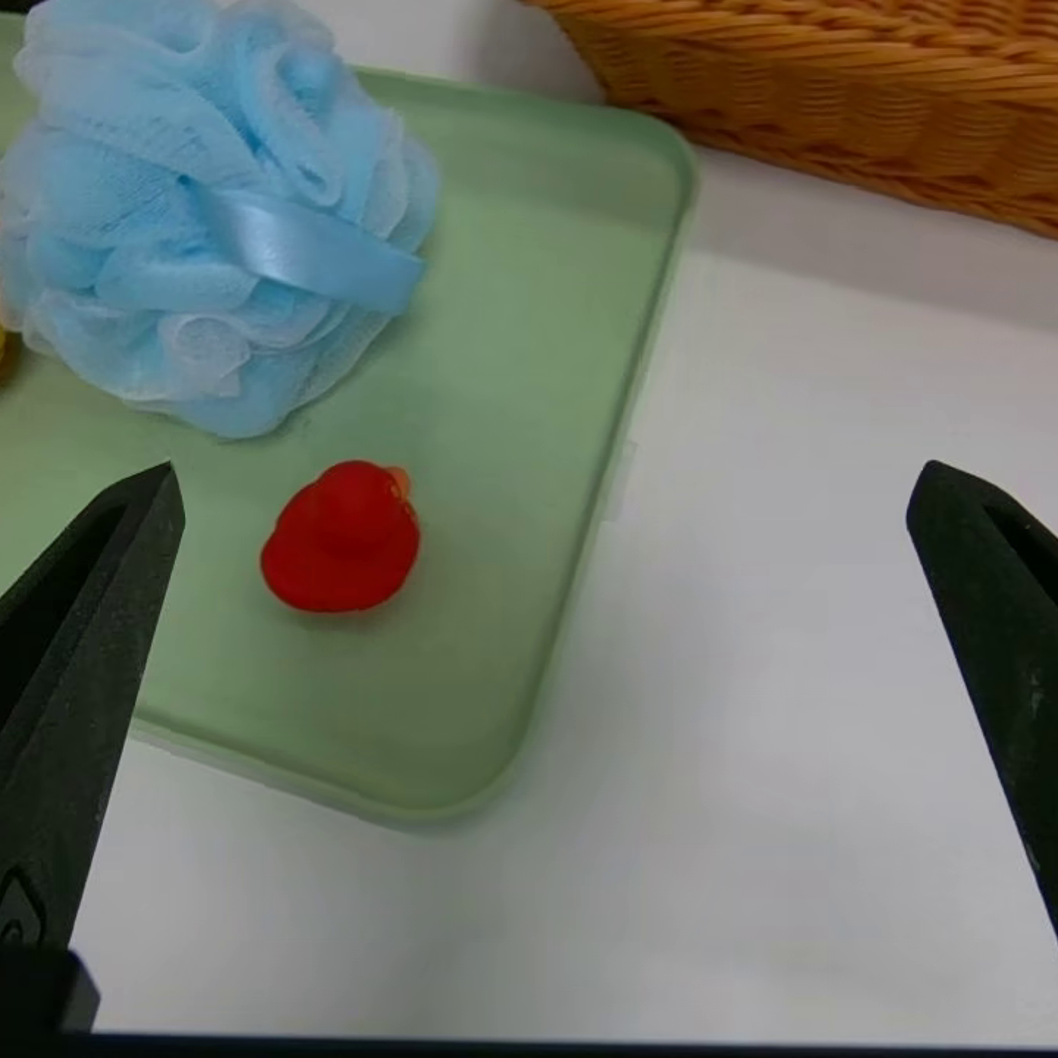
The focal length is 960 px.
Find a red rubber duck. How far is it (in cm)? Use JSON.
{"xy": [344, 541], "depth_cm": 28.1}
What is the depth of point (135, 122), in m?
0.244
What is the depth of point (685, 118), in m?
0.349
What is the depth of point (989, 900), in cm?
25.4
